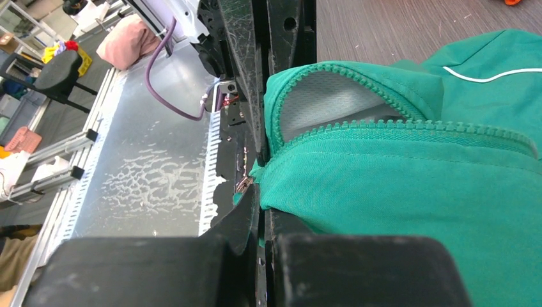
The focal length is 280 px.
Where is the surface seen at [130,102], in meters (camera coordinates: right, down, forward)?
(-0.376, -0.151, 0.754)

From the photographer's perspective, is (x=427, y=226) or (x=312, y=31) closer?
(x=427, y=226)

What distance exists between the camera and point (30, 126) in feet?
10.361

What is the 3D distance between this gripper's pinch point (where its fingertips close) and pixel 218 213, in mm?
312

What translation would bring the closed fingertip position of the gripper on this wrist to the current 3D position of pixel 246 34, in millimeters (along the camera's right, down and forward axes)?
(-10, -91, 15)

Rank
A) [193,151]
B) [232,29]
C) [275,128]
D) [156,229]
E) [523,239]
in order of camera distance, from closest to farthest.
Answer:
[523,239]
[275,128]
[232,29]
[156,229]
[193,151]

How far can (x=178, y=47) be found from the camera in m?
0.797

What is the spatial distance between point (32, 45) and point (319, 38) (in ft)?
14.287

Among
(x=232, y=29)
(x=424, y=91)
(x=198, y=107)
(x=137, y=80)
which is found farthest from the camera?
(x=137, y=80)

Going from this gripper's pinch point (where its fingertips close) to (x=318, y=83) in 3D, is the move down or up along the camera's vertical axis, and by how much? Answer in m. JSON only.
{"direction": "up", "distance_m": 0.052}

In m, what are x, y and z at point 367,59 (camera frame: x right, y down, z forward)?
(0.172, -0.167, 0.472)

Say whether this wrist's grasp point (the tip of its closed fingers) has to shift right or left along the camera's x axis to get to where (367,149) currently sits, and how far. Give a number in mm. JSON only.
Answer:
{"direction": "right", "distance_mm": 40}

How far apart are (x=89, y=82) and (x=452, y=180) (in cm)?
366.2

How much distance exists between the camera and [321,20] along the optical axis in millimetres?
576

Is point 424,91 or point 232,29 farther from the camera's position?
point 232,29

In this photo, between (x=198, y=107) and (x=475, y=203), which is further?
(x=198, y=107)

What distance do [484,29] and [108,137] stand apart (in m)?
0.806

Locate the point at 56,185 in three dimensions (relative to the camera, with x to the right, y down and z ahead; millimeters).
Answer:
(-532, 71, 689)

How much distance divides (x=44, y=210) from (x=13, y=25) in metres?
4.060

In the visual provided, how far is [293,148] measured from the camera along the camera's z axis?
0.112 metres

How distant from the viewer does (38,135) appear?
297.5cm

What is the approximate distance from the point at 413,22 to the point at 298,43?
41.4 centimetres

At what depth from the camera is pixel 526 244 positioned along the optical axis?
0.092 meters

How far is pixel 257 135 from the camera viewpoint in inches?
6.35

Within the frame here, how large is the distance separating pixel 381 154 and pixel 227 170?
1.297ft

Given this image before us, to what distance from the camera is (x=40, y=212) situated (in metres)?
0.698

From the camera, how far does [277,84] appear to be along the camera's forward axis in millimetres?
134
